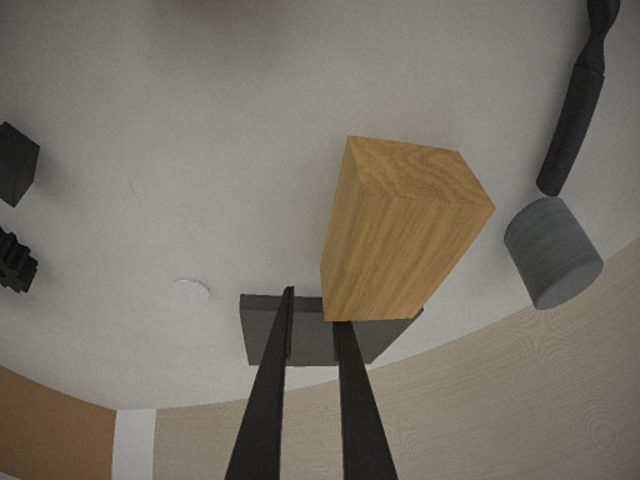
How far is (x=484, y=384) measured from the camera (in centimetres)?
36.0

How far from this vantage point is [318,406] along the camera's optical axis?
0.55 metres

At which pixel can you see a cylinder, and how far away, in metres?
(551, 253), 0.095 metres

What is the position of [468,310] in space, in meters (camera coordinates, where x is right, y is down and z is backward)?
(0.109, 0.052, -0.193)

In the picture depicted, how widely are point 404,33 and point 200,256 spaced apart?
0.12m

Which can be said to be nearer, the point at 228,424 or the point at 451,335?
the point at 451,335

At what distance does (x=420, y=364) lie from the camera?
17.78 inches

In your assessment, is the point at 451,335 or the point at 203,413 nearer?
the point at 451,335

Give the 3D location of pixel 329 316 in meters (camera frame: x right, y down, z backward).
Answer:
(0.004, 0.030, -0.113)

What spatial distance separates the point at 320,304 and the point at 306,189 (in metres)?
0.07

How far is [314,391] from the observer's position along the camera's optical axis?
57.3 cm

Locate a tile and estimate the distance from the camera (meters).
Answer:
(311, 331), 0.170 meters

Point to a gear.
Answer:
[14,264]

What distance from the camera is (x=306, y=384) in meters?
0.32

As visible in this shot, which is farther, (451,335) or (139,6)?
(451,335)

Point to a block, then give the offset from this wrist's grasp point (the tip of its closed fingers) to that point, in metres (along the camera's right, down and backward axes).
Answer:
(396, 228), offset (0.024, -0.027, 0.062)

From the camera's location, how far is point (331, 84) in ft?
0.23

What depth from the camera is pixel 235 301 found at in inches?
6.15

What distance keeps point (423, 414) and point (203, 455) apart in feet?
2.42

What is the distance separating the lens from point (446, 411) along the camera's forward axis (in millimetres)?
377

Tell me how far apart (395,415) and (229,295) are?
43.1 centimetres
